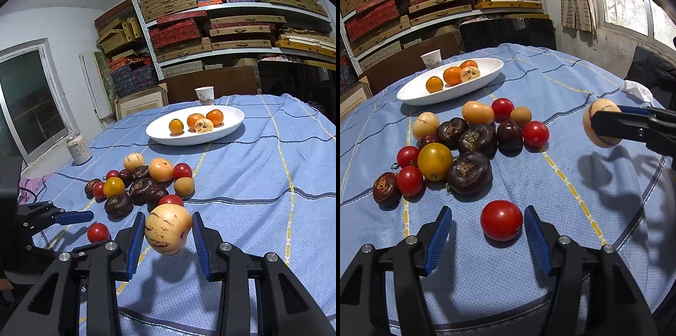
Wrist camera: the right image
Q: Does the lone red tomato located at column 501, row 220 fit in 2 inches of space side to side?
A: yes
Q: I'd like the distance from the camera to the blue checked cloth located at column 554, row 85.
A: 10.2 inches
Q: depth from camera for the lone red tomato located at column 501, row 220
A: 3.9 inches
